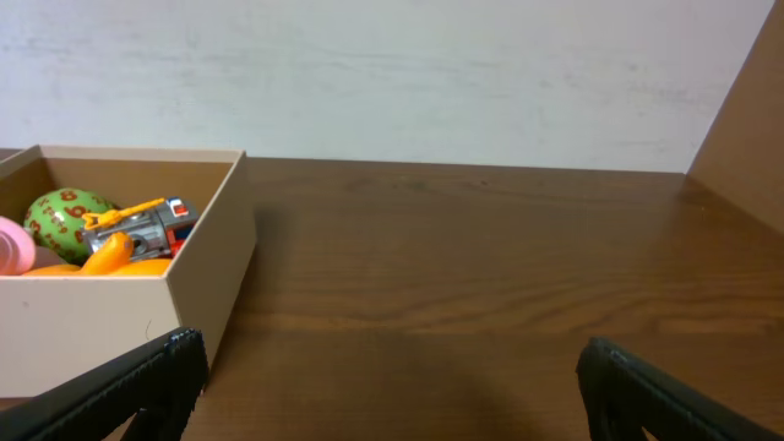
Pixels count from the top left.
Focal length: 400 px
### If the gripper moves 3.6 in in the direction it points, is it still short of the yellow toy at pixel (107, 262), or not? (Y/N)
Y

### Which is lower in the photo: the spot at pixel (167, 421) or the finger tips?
the spot at pixel (167, 421)

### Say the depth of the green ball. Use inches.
12.8 in

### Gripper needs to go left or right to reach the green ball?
left

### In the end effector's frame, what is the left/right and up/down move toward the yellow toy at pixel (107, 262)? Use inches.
7.8 in left, 2.8 in down

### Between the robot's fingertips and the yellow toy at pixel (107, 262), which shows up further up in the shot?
the yellow toy at pixel (107, 262)

